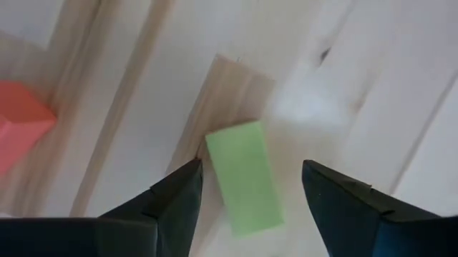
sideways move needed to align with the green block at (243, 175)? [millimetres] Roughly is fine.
Left by 4 millimetres.

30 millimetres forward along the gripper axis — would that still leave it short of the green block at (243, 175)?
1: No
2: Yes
1: No

